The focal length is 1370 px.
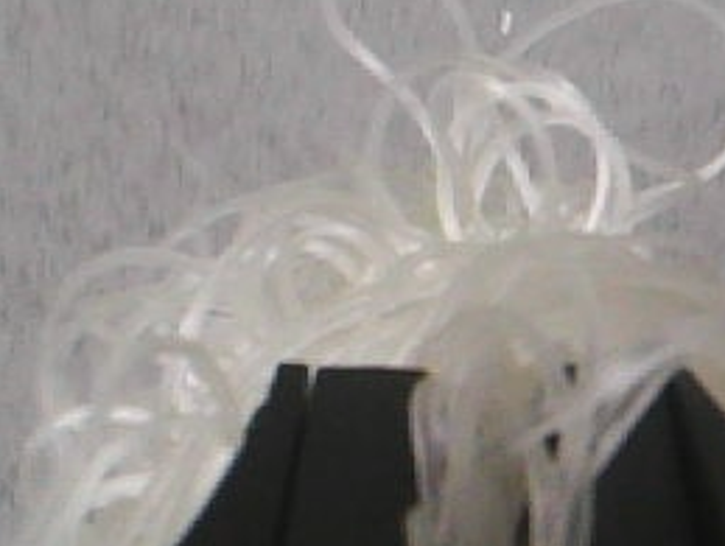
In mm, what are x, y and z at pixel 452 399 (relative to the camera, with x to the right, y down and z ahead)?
(7, 10, 111)

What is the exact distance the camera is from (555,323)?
14.7 centimetres

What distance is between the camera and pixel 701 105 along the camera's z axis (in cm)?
33.8

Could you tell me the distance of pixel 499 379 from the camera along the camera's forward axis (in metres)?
0.114

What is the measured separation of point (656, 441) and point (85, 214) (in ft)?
0.844

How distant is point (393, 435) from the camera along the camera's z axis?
0.346ft

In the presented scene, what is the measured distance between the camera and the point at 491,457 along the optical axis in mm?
106

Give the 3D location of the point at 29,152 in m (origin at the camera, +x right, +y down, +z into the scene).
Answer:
(-0.085, -0.031, 0.361)

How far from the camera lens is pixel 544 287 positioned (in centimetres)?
18.5

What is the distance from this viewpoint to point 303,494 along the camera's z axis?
0.321 ft

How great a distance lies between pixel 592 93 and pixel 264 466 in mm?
260

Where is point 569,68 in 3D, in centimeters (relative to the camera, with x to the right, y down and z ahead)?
(5.4, -5.3, 35.1)

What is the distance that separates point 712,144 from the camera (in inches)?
13.03

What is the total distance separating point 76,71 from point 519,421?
0.289m

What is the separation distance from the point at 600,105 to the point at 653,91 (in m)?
0.014

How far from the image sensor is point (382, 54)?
36.4 cm

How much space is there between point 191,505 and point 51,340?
0.296ft

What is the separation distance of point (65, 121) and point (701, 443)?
0.946 feet
